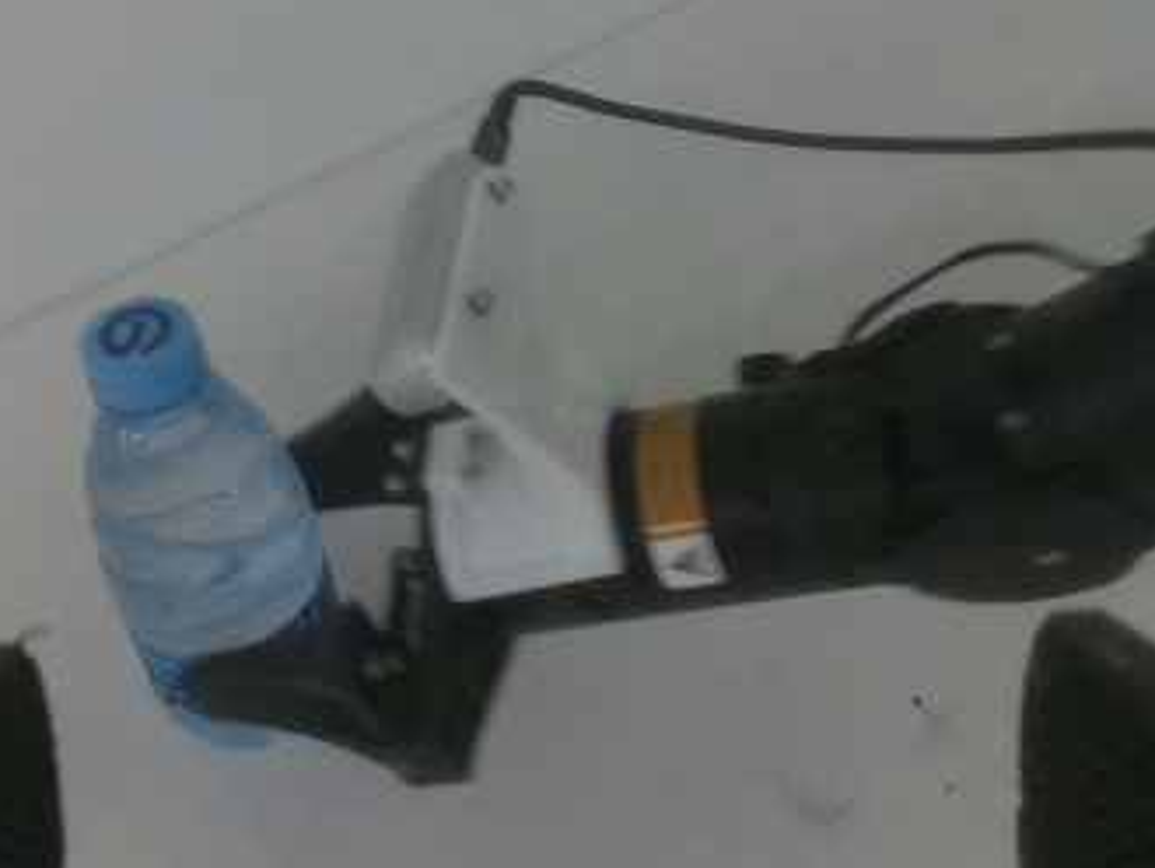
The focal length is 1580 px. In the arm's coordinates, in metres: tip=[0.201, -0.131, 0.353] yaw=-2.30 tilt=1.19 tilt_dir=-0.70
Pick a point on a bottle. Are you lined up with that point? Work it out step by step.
Bottle: at (204, 547)
Going straight down, the gripper lands: below the image
Error right in the image ≈ -0.104 m
Error up in the image ≈ 0.213 m
Image right, in the arm's axes = (cos(yaw), sin(yaw)) = (cos(-2.30), sin(-2.30)) = (-0.666, -0.746)
Image up, in the arm's axes = (-sin(yaw), cos(yaw)) = (0.746, -0.666)
Move = error right · image right + error up · image up = -0.104 · (-0.666, -0.746) + 0.213 · (0.746, -0.666) = (0.228, -0.064) m
New position = tip + move = (0.201, -0.131) + (0.228, -0.064) = (0.429, -0.195) m
Distance to move = √(0.228² + (-0.064)²) = 0.237 m
Lined up (within 0.02 m)? 0.237 ≥ 0.02, so no
